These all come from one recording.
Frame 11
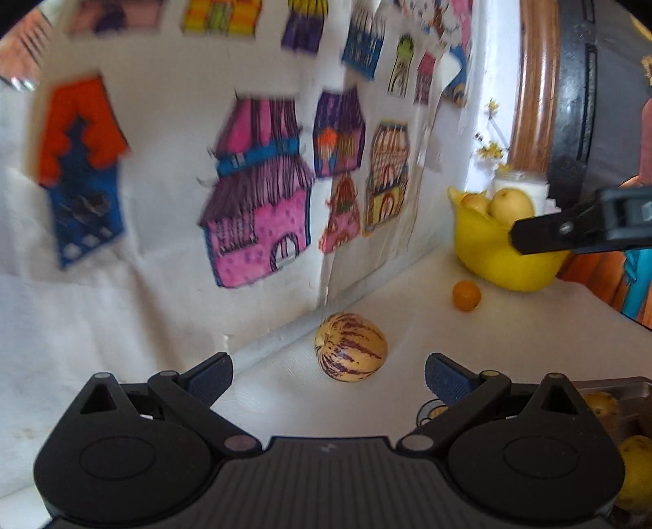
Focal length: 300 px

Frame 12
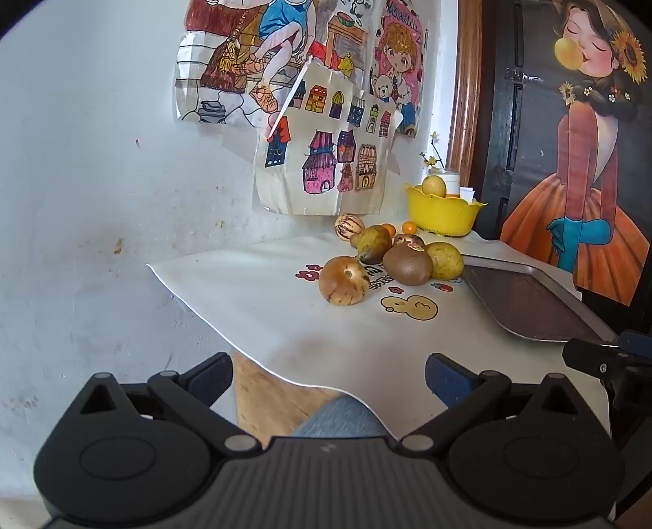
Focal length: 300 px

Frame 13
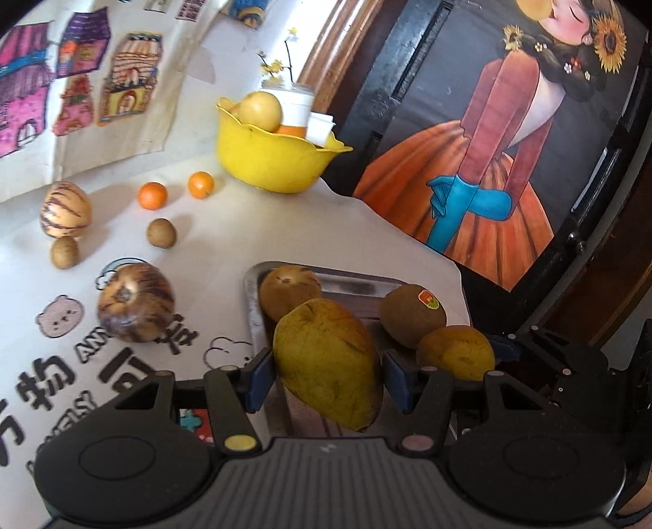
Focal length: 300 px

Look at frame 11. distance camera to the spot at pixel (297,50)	13.3 cm
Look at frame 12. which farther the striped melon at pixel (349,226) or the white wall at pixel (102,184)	the striped melon
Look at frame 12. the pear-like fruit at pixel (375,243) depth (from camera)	41.8 cm
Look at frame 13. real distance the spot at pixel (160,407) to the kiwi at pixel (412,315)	22.1 cm
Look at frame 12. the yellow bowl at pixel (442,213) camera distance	64.9 cm
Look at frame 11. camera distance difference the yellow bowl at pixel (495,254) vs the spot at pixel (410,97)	9.5 cm
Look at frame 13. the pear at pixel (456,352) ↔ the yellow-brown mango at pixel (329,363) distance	11.7 cm
